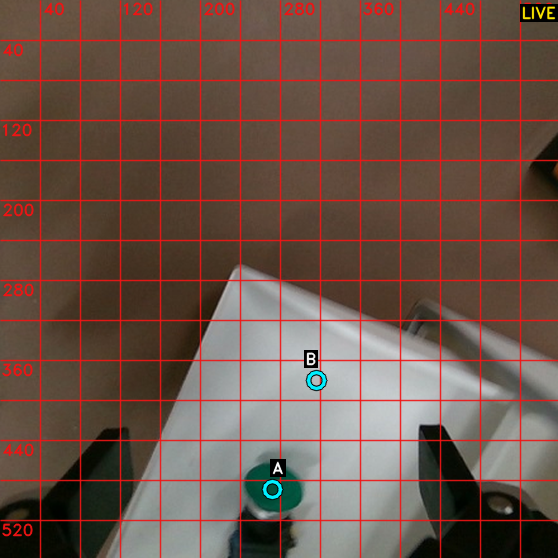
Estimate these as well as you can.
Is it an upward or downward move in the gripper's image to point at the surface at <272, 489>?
down
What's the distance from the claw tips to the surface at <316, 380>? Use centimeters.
15.4 centimetres
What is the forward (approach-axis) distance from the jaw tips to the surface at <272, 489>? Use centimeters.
13.0 centimetres
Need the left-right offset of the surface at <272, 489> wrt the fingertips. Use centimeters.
left: 0.9 centimetres
